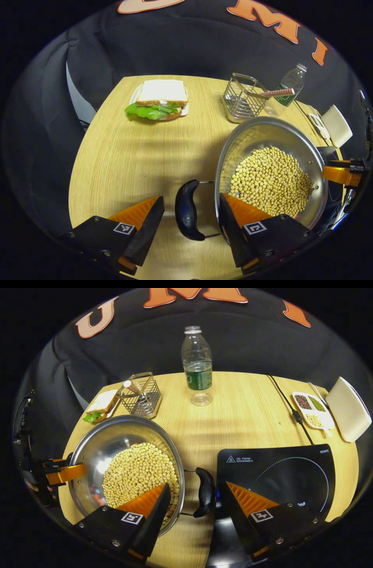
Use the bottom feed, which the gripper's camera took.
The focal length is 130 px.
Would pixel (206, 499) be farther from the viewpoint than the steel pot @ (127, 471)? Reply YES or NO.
NO.

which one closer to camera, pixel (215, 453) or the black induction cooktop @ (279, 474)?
The black induction cooktop @ (279, 474).

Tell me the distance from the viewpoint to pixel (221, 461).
0.182 m.

